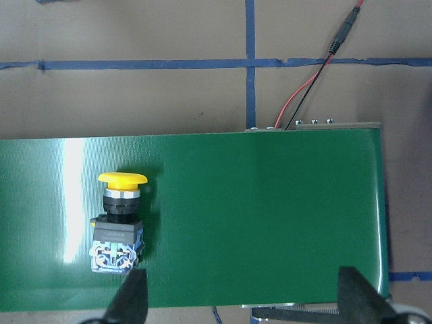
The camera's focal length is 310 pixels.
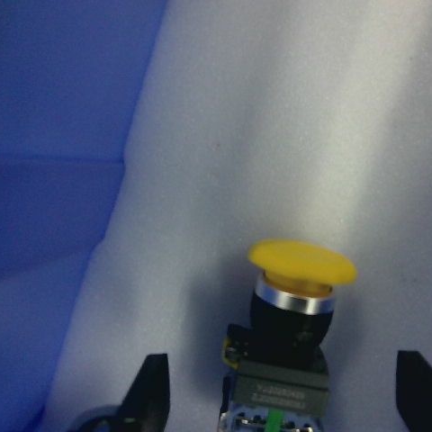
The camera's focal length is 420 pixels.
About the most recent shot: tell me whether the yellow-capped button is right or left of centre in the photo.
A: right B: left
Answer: A: right
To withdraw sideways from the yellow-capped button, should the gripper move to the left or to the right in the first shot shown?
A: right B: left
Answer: A: right
